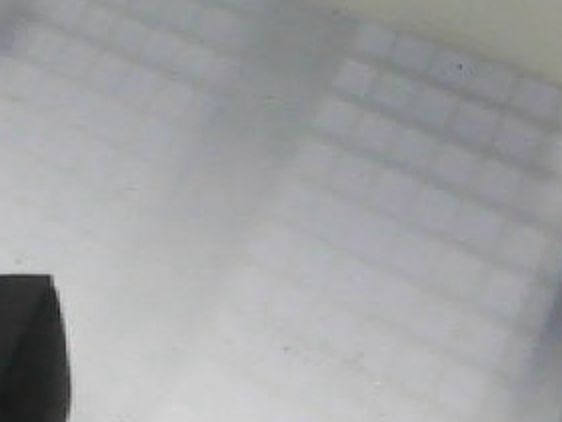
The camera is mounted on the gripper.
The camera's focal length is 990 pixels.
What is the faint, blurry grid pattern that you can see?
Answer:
It looks like a shadow, with light falling through a grid onto the pale surface.
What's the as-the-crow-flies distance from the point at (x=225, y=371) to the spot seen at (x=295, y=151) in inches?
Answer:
about 3.5 in
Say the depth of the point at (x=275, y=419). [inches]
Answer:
about 14.1 in
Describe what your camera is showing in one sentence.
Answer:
A pale, mostly bare surface with a few small specks is crossed by soft, grid-like shadows, with a dark piece poking in at the lower left.
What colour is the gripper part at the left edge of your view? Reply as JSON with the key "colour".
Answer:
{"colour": "black"}
